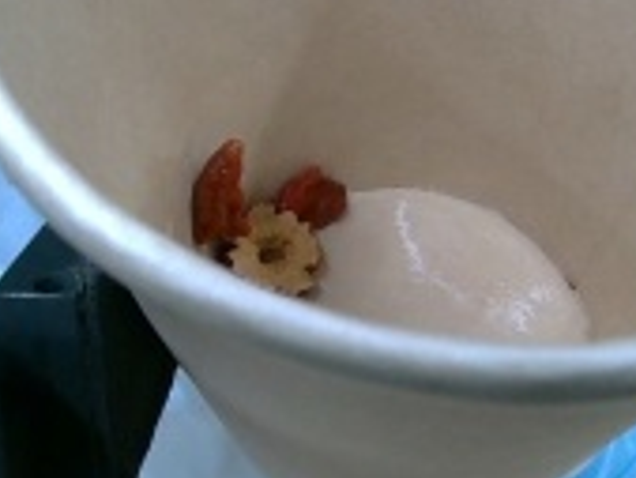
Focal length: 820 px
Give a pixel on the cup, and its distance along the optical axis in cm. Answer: (491,16), 11 centimetres
